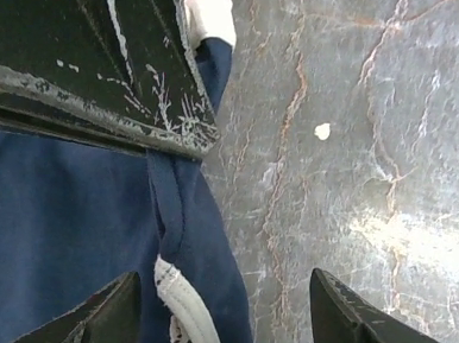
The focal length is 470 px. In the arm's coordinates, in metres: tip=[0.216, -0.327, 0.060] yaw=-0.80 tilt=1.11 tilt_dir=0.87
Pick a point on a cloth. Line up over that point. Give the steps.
Cloth: at (79, 215)
Where the gripper would land: (239, 290)
Gap right in the image ~ -0.071 m
Gap up in the image ~ 0.035 m
Image right, in the arm's axes = (cos(yaw), sin(yaw)) = (cos(-0.80), sin(-0.80)) = (0.697, -0.717)
Image up, in the arm's axes = (-sin(yaw), cos(yaw)) = (0.717, 0.697)
Move = gap right * image right + gap up * image up = -0.071 * (0.697, -0.717) + 0.035 * (0.717, 0.697) = (-0.024, 0.075) m
New position = tip + move = (0.216, -0.327) + (-0.024, 0.075) = (0.192, -0.252) m
Length of the move = sqrt((-0.024)**2 + 0.075**2) = 0.079 m
Lined up already (within 0.02 m)? 0.079 >= 0.02, so no
